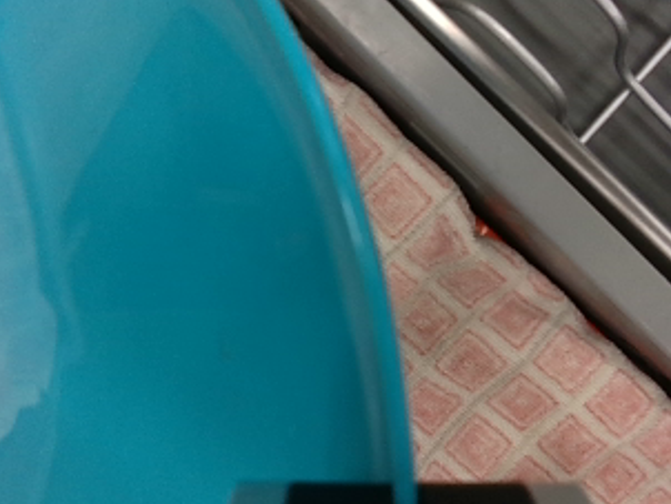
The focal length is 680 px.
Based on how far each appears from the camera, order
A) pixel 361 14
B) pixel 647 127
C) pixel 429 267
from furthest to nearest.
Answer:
pixel 647 127 → pixel 429 267 → pixel 361 14

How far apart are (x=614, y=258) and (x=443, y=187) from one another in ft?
0.178

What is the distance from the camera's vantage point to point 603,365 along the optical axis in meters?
0.224

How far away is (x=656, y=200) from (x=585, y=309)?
84 millimetres

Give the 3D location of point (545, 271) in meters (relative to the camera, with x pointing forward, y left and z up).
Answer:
(0.228, -0.071, -0.007)

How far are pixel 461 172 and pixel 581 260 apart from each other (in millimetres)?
44

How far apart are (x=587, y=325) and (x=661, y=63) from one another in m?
0.120

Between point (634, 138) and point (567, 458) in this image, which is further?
point (634, 138)

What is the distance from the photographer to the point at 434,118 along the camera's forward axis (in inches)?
7.56

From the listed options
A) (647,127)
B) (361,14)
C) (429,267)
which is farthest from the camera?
(647,127)

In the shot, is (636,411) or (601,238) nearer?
(601,238)

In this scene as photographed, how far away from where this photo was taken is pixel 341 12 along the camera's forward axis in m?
0.186

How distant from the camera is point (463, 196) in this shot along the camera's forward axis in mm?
212

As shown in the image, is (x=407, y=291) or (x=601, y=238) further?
(x=407, y=291)

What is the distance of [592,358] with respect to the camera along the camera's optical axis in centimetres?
22.4

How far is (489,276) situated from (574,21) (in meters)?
0.120

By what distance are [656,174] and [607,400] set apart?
108 millimetres

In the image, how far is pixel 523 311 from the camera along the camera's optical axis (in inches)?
9.02

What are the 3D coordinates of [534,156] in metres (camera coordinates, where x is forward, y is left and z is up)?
(0.193, -0.057, 0.027)

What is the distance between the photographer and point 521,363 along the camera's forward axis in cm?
22.6

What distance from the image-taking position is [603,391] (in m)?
0.226

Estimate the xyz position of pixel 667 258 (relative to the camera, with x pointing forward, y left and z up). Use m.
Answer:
(0.199, -0.098, -0.002)

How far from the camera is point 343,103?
207mm
